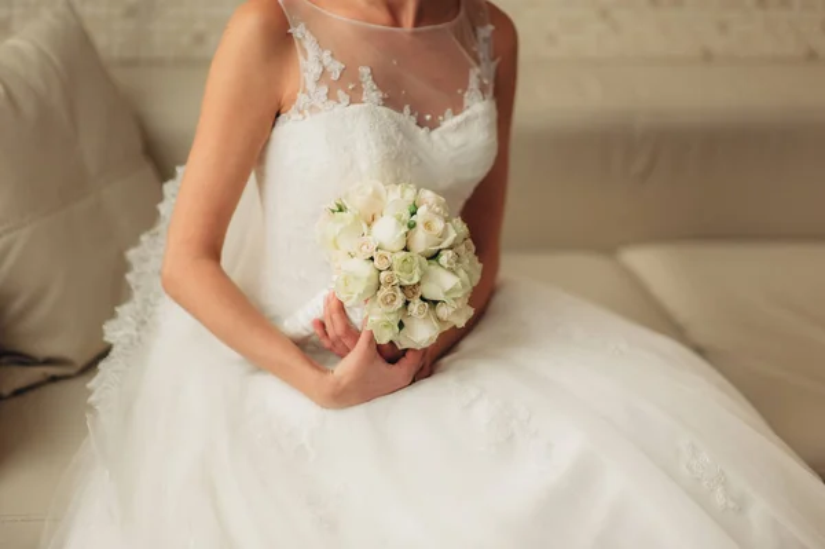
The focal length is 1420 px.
Q: I need the width of the bridal bouquet located at (396, 264). [cm]
A: 21 cm
Q: At what distance from the camera does the bridal bouquet located at (396, 264) appear, in cm?
A: 162 cm
